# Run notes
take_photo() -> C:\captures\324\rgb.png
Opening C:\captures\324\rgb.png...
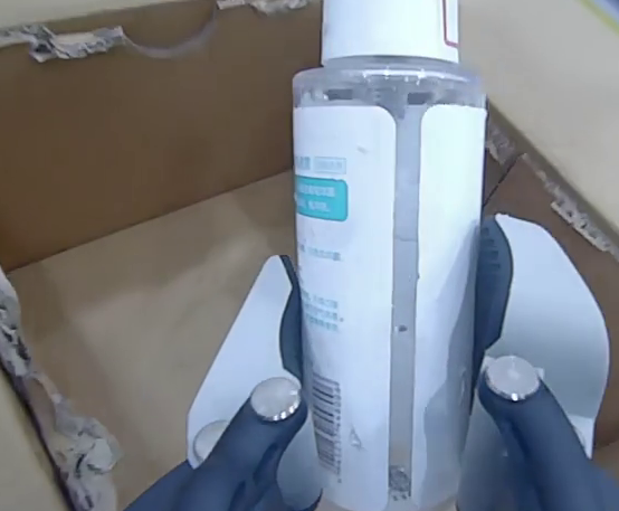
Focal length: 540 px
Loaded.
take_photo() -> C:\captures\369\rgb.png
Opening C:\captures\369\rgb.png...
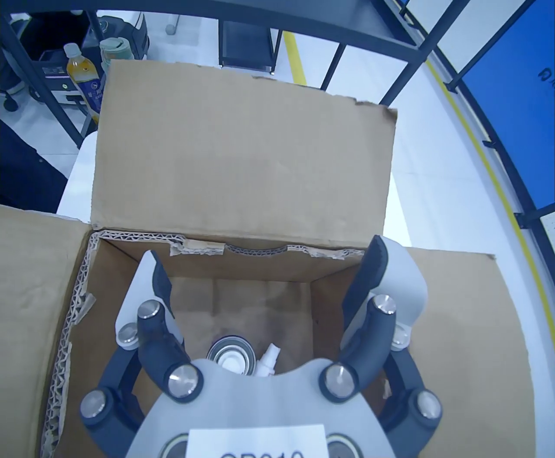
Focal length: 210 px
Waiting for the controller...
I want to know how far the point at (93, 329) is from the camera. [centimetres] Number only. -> 14.0
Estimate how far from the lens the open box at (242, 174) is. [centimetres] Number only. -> 15.9
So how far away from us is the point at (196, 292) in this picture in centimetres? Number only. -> 28.9
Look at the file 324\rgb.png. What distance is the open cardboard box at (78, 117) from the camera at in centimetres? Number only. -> 29.8
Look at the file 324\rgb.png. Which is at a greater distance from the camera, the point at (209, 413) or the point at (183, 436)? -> point at (183, 436)
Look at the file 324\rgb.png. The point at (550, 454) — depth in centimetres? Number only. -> 7.0
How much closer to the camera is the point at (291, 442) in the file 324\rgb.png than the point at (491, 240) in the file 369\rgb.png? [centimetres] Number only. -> 122.8
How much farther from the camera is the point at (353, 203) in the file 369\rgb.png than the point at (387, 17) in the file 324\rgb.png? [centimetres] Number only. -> 8.4
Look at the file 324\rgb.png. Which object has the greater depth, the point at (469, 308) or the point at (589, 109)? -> point at (589, 109)
